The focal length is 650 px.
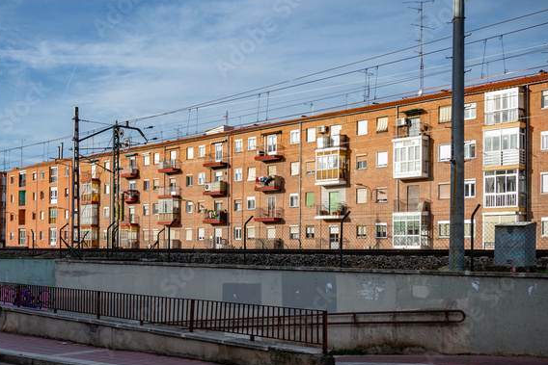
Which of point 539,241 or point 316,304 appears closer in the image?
point 316,304

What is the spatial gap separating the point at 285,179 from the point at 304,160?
2940mm

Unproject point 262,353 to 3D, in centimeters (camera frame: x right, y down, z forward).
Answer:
(-22, 328, 1250)

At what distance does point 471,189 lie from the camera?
50.5m

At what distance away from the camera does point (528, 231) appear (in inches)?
673

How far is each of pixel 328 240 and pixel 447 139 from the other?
496 inches

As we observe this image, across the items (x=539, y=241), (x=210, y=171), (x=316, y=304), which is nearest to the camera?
(x=316, y=304)

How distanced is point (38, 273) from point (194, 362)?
21.8m

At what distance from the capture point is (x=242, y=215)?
65.8 m

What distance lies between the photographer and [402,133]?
54.1 metres

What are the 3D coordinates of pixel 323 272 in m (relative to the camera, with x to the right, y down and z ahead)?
(1.45, 2.68, 19.73)

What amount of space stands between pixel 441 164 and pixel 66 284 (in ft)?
106

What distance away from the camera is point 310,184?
60436 mm

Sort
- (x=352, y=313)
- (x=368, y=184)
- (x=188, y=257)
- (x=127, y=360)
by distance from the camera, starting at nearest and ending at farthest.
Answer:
(x=127, y=360) < (x=352, y=313) < (x=188, y=257) < (x=368, y=184)

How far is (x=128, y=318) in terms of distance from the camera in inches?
649

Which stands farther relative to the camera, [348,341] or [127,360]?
[348,341]

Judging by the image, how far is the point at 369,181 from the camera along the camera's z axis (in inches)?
2217

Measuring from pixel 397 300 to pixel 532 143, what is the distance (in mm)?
34384

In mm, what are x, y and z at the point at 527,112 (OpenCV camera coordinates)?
(17836, -5008, 48320)

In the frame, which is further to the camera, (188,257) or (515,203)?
(515,203)

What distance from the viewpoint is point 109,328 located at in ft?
50.0

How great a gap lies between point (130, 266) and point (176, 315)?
1104cm

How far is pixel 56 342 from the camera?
1613cm
